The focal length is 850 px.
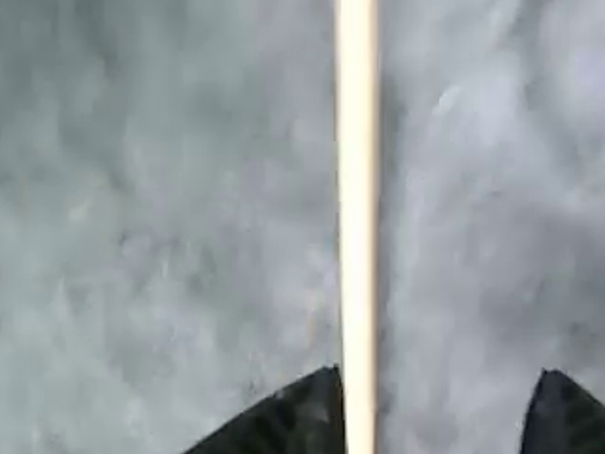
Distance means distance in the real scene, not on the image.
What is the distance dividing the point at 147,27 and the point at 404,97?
45mm

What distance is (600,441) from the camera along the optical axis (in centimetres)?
11.0

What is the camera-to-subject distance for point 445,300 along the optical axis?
0.543 ft

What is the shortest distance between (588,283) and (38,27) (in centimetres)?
10.9

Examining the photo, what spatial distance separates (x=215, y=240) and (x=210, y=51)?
0.117ft

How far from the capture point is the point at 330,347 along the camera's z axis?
17.2 centimetres

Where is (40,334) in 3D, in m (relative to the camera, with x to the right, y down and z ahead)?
(-0.052, 0.021, 0.176)

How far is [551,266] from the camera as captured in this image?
0.526 ft

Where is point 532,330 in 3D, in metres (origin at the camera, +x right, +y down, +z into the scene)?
(0.046, 0.021, 0.167)

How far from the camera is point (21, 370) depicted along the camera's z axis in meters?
0.180

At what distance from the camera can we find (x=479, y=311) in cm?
16.6

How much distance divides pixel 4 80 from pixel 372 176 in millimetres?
66

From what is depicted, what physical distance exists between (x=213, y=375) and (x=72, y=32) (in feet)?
0.234

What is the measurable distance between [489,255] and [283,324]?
0.141 ft

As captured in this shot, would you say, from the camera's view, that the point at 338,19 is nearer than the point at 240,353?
Yes

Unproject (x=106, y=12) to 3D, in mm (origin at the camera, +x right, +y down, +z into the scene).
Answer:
(-32, -36, 148)

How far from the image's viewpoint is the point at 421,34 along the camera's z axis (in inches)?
5.68

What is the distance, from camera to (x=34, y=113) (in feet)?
0.514

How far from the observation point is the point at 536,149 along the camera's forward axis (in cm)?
15.1
